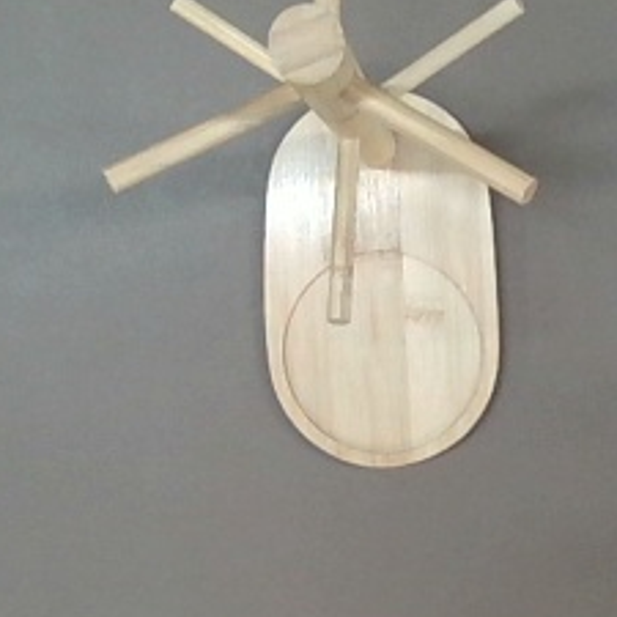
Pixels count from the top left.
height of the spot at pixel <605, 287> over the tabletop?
0.0 centimeters
